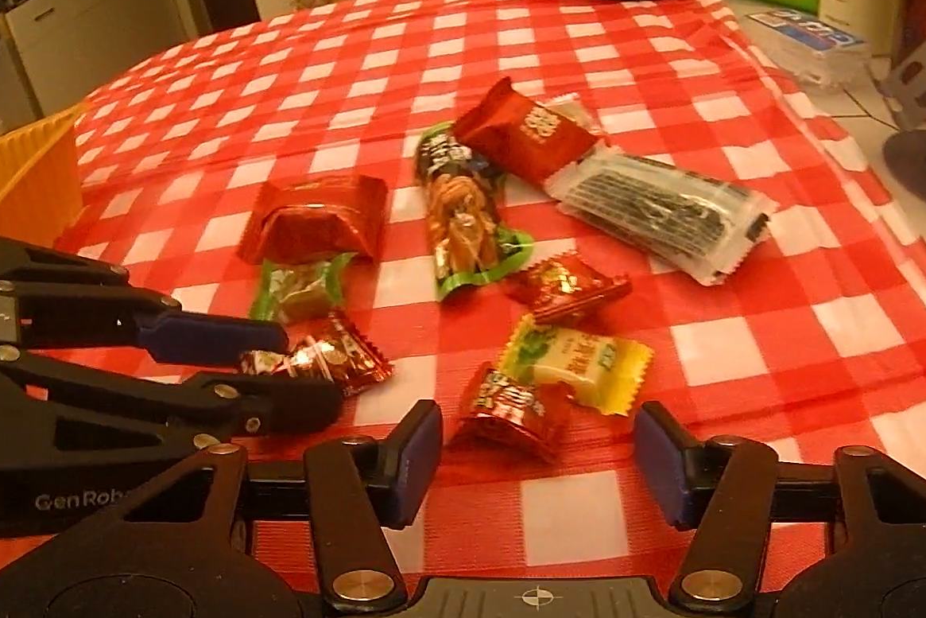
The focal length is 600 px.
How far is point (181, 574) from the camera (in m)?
0.05
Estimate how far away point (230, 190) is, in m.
0.32
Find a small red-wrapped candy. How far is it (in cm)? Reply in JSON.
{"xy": [505, 411], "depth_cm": 16.6}
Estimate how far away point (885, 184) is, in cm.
26.1
